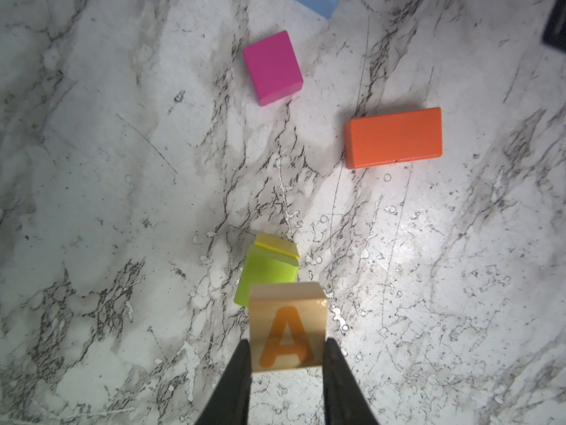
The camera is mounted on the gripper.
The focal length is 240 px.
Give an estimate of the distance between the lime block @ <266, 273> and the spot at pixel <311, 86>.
121 millimetres
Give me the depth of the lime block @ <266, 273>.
131 millimetres
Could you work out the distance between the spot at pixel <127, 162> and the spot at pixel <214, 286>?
103 millimetres
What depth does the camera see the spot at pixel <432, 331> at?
187 millimetres
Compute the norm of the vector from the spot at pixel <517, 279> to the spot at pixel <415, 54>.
177 millimetres
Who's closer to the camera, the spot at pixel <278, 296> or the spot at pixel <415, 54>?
The spot at pixel <278, 296>
